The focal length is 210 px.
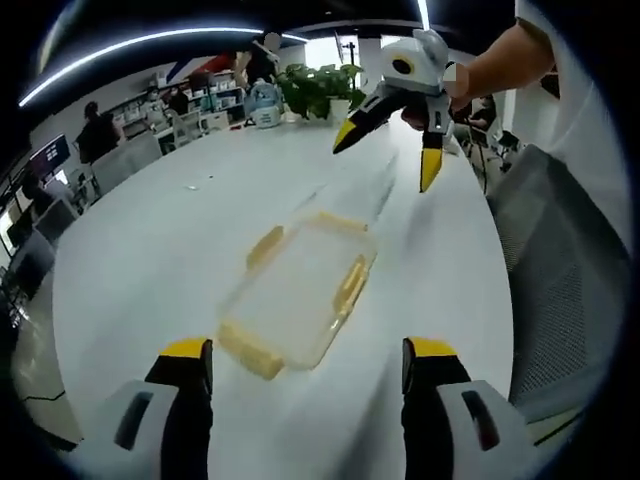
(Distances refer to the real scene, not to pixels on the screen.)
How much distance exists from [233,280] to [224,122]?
3.279m

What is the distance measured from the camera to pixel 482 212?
0.299 meters

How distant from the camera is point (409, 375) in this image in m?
0.075

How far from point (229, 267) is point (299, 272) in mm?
84

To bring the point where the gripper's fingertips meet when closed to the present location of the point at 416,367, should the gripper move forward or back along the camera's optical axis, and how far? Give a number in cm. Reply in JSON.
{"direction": "back", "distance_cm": 4.8}

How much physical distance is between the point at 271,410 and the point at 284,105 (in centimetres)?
104.5

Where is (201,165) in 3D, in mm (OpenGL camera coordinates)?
(-334, 224, -525)

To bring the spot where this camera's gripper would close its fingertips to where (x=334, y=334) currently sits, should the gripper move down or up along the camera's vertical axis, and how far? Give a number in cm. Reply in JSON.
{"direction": "down", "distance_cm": 2.9}

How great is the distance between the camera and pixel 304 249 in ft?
0.813

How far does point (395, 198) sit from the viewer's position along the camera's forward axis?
1.074 ft

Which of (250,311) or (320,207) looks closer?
(250,311)

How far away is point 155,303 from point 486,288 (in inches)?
15.46

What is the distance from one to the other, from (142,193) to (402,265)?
0.658 m

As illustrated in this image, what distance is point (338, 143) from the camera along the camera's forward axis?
251 mm

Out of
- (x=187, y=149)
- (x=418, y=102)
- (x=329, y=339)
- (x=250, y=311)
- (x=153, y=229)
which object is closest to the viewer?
(x=329, y=339)

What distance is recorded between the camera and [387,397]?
0.406 feet

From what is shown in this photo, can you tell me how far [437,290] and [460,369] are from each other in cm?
14.6

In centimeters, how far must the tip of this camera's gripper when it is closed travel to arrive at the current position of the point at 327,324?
5.9

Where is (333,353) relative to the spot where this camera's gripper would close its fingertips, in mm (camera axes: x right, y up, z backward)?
(17, -41, -33)

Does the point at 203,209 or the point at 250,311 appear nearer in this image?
the point at 250,311

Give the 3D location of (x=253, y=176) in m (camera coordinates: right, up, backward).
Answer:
(-0.131, 0.137, -0.415)

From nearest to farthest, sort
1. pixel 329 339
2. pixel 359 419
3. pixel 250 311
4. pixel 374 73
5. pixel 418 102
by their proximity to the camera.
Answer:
pixel 359 419
pixel 329 339
pixel 250 311
pixel 418 102
pixel 374 73

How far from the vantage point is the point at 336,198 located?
13.03 inches

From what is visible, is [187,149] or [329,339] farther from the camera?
[187,149]

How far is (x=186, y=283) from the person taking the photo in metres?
0.214

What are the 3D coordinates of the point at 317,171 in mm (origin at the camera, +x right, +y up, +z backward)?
(3, 143, -413)

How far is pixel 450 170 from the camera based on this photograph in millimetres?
435
